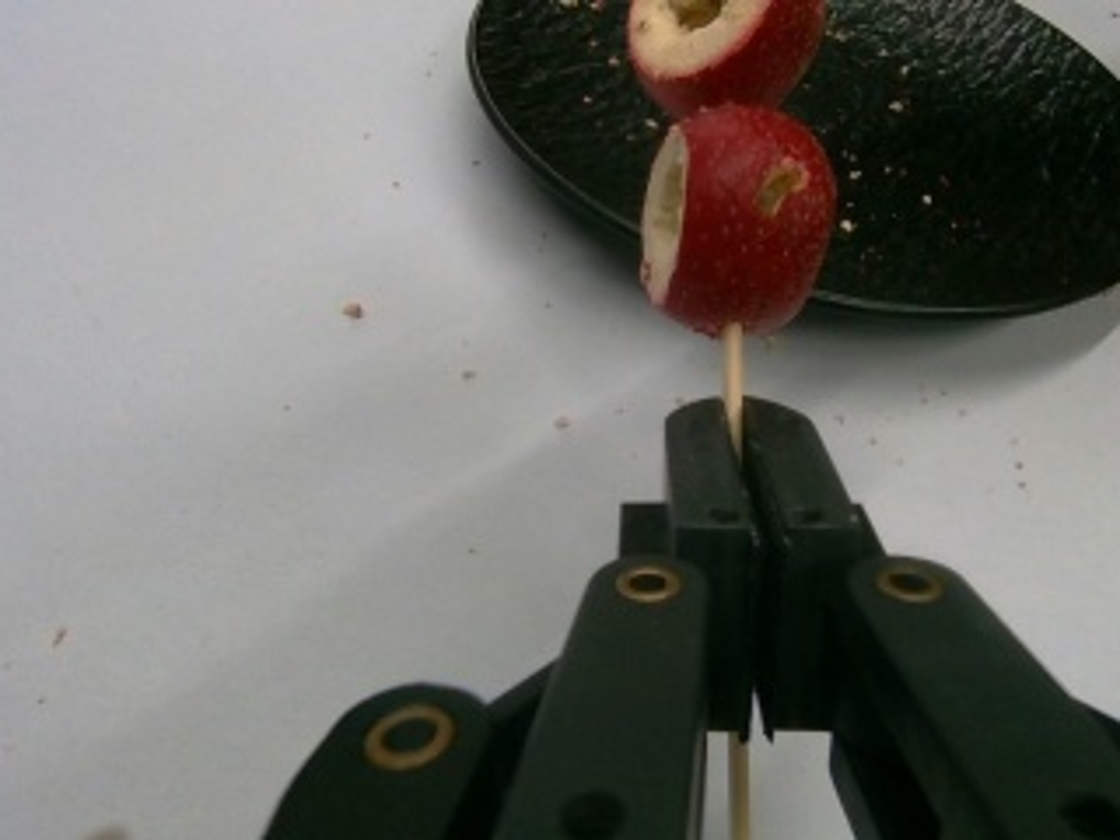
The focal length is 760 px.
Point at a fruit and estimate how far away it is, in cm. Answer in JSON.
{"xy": [740, 190], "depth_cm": 8.0}
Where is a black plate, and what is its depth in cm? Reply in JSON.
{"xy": [992, 145], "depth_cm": 23.7}
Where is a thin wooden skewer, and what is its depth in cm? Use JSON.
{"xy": [736, 435], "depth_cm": 9.3}
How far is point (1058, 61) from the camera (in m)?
0.26
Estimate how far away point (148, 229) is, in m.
0.18
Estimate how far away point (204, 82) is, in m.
0.22
